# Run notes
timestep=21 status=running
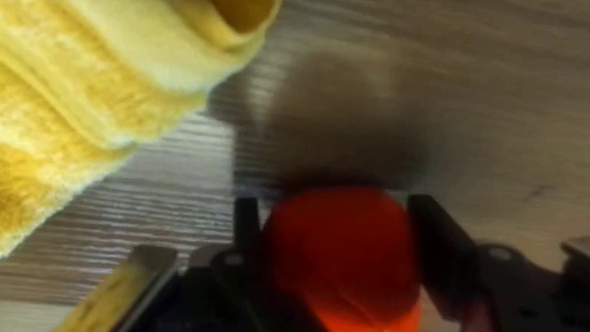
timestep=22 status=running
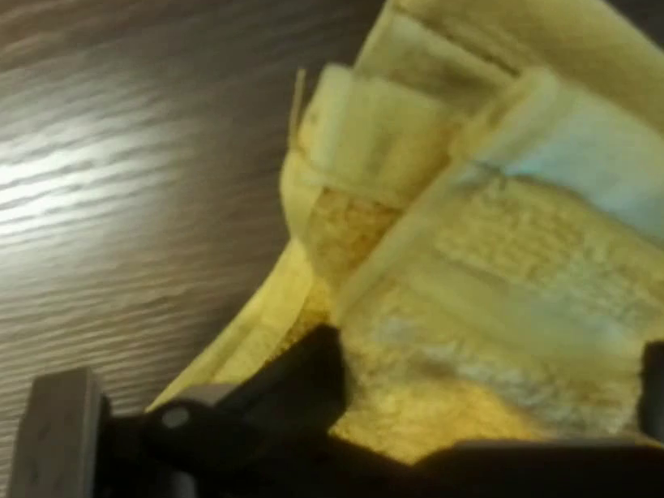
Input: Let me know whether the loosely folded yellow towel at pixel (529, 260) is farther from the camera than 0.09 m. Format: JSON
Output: {"answer": true}
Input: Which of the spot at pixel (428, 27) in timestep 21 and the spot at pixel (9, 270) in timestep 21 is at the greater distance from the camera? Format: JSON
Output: {"answer": "spot at pixel (9, 270) in timestep 21"}
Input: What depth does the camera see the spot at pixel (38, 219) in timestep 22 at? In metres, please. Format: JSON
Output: {"answer_m": 0.144}
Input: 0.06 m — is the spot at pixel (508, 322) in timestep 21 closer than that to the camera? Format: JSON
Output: {"answer": false}
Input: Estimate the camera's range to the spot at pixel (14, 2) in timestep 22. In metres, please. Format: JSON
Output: {"answer_m": 0.117}
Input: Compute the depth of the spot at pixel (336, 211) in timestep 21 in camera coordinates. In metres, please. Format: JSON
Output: {"answer_m": 0.145}
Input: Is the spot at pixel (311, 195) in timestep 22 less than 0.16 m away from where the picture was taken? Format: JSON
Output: {"answer": true}
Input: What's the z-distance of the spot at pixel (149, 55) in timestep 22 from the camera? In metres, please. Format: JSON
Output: {"answer_m": 0.117}
